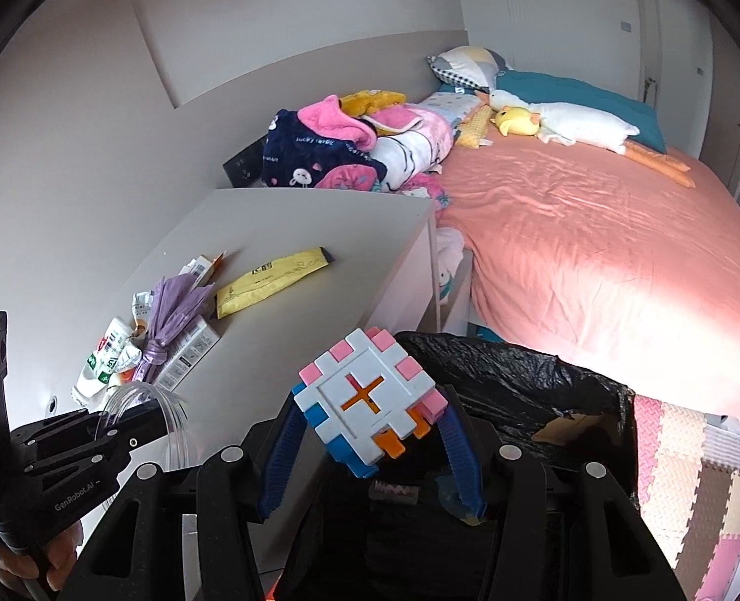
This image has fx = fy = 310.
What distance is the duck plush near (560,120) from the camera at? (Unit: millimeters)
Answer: 995 mm
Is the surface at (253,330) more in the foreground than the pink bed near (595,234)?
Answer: yes
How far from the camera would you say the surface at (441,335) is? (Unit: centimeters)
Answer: 34.9 cm
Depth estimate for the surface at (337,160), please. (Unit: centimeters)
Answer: 56.1 cm
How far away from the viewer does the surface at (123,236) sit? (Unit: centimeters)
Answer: 42.8 cm
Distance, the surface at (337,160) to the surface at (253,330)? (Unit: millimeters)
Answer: 409 mm
